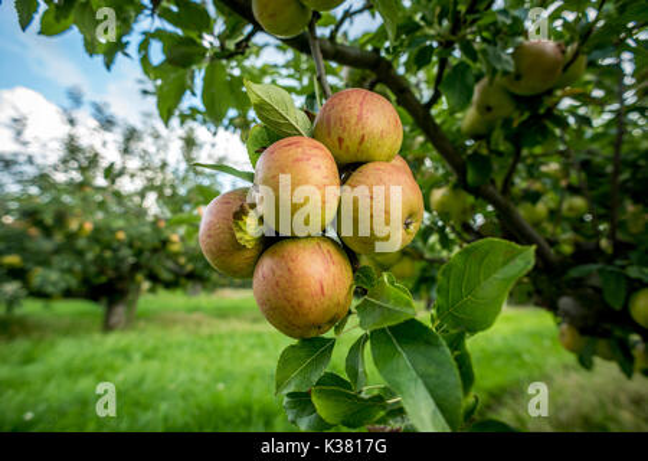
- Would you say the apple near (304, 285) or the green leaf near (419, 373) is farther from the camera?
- the apple
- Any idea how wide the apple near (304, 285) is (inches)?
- ~2.8 inches
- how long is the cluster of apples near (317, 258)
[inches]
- ~6.6 inches
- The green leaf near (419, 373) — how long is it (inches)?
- ~2.6 inches
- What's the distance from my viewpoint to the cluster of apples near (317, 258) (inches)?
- ~11.7 inches
